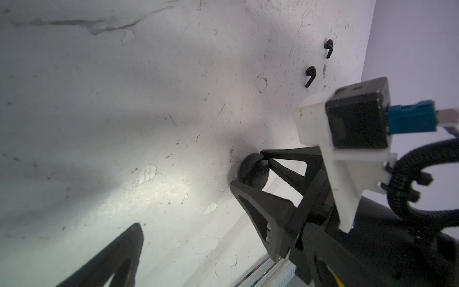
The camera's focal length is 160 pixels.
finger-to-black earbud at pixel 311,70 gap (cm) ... 28.6
